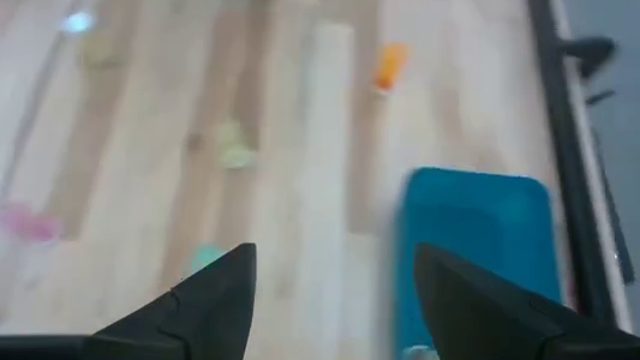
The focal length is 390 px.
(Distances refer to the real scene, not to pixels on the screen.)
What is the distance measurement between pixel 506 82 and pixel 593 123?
141 mm

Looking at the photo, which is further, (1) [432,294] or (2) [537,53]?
(2) [537,53]

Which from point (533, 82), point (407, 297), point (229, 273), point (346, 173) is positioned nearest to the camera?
point (229, 273)

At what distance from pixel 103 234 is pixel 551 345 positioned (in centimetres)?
41.1

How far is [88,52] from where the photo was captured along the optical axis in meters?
0.467

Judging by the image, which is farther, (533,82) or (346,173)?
(533,82)

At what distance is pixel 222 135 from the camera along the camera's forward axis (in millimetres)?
433

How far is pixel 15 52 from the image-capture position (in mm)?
461

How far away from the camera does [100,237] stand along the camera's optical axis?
37.9 centimetres

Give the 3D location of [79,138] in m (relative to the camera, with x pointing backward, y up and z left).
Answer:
(-0.420, 0.046, 0.269)

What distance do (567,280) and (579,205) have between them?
0.262 feet

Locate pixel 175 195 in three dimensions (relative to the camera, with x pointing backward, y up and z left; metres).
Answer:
(-0.402, -0.016, 0.152)

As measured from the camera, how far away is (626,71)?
589 mm

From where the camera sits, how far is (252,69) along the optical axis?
0.471 metres

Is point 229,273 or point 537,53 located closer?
point 229,273

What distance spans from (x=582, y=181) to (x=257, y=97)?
0.368 m

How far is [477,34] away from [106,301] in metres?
0.531

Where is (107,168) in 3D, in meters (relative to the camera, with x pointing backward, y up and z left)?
(-0.408, 0.012, 0.230)

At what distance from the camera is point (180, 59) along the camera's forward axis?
0.470 metres

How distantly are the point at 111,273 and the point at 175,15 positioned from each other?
1.090 ft

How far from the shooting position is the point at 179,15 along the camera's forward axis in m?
0.498

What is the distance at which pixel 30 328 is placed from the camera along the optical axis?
34.2 centimetres

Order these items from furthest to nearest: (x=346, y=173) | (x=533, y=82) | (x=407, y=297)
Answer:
(x=533, y=82), (x=346, y=173), (x=407, y=297)
